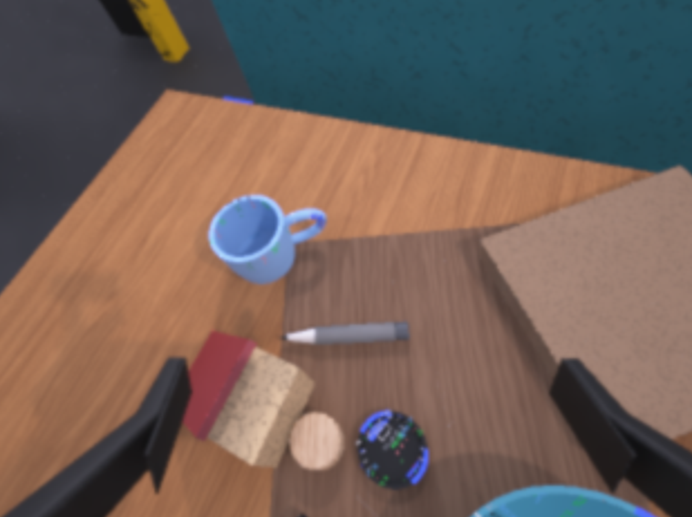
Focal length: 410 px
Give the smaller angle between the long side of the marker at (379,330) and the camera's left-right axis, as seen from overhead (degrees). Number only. 2
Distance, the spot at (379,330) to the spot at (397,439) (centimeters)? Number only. 9
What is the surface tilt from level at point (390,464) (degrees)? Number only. 1
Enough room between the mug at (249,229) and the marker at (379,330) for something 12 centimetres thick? No.
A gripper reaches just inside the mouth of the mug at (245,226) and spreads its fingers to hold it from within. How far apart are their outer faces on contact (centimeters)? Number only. 6
